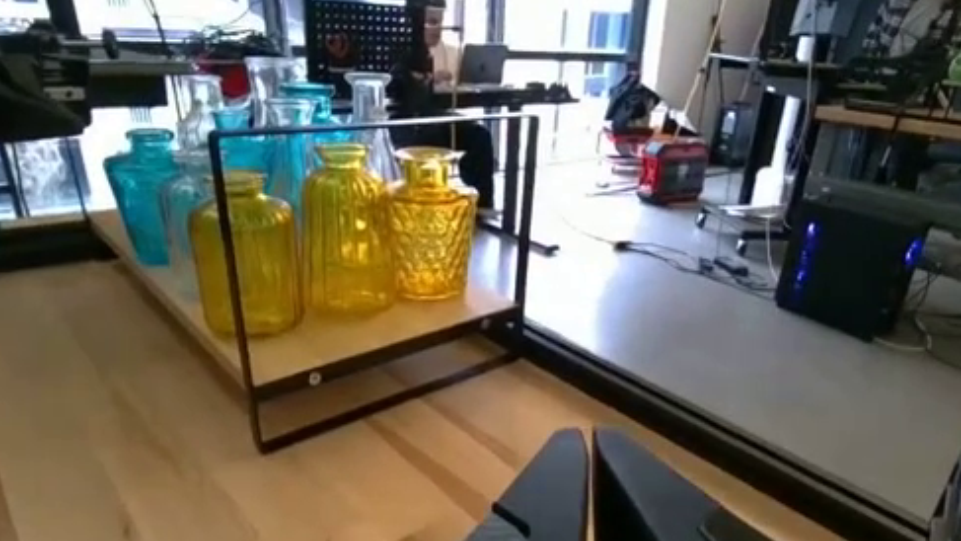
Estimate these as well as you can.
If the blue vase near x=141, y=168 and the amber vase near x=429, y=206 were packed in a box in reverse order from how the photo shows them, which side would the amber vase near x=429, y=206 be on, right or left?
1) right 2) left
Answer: 2
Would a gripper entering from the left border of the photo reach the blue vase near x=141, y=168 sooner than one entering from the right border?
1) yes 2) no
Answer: 1
